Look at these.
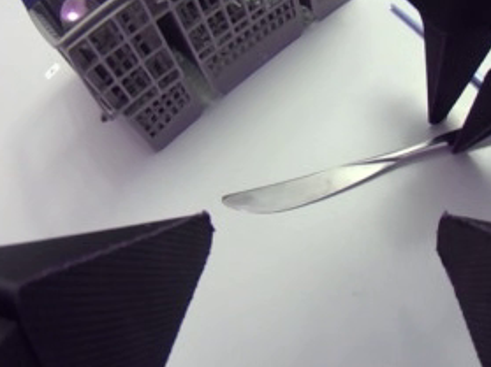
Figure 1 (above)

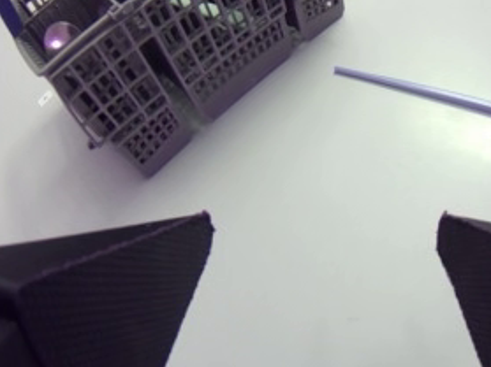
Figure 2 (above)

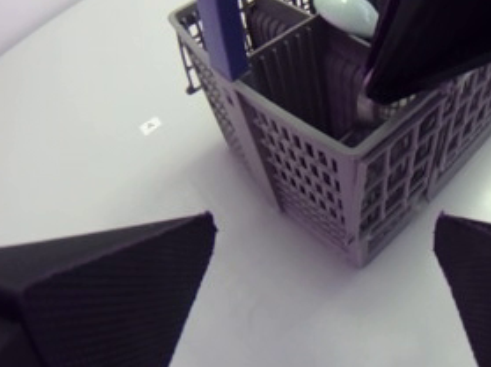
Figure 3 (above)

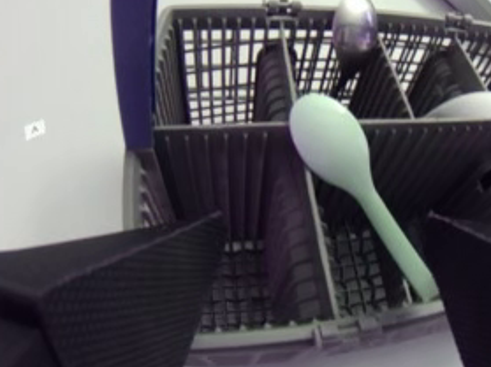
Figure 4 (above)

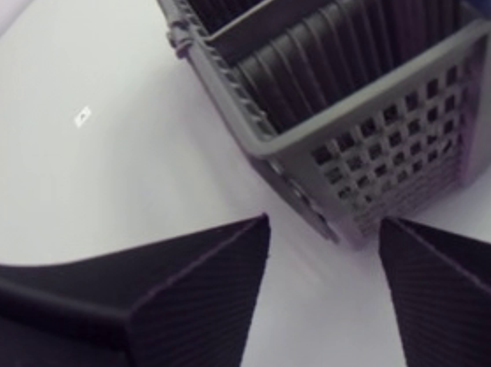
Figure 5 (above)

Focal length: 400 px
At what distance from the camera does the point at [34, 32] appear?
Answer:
Approximately 467 mm.
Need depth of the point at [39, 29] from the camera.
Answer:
Approximately 463 mm.
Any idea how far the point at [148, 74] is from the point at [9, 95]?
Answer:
Approximately 240 mm.
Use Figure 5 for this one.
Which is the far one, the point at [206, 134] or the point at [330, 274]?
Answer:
The point at [206, 134].
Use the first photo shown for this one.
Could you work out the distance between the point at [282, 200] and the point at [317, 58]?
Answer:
Approximately 112 mm.
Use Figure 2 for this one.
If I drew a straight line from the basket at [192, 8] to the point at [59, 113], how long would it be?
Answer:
Approximately 209 mm.
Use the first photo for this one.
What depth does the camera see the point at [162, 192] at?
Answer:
Approximately 266 mm.
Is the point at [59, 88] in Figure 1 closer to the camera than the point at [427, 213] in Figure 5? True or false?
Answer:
False.
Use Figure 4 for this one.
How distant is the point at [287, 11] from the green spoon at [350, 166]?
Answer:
Approximately 91 mm.
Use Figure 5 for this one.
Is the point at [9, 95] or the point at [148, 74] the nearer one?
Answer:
The point at [148, 74].
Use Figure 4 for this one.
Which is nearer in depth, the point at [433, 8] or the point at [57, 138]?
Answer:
The point at [57, 138].
